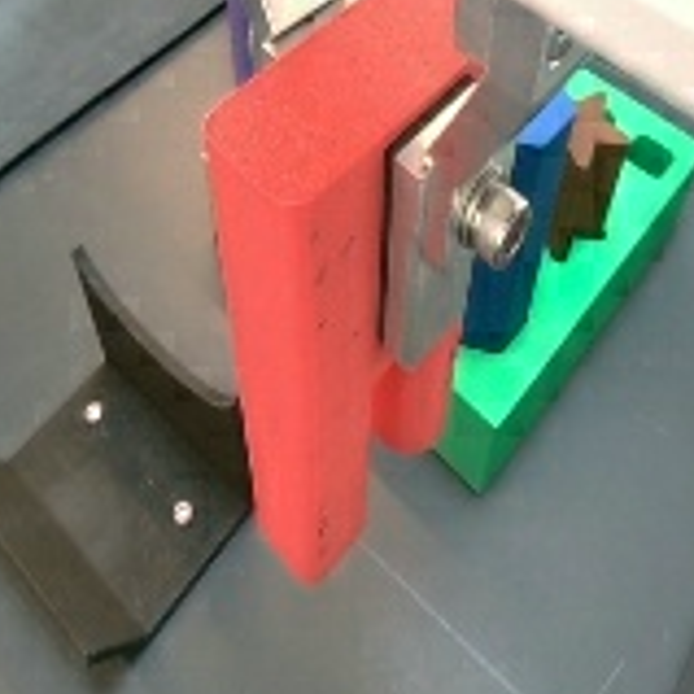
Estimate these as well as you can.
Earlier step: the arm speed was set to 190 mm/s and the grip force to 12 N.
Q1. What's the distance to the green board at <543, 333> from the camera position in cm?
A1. 36.5 cm

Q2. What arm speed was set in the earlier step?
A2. The arm speed was set to 190 mm/s.

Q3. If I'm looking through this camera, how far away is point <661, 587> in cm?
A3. 34.9 cm

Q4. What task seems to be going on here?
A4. Handling shaped pieces at a green block

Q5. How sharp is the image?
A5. Somewhat blurry and low resolution

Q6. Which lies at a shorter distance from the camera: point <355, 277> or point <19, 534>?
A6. point <355, 277>

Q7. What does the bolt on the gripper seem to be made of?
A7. It seems to be made of shiny metal.

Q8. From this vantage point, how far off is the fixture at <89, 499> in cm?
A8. 36.1 cm

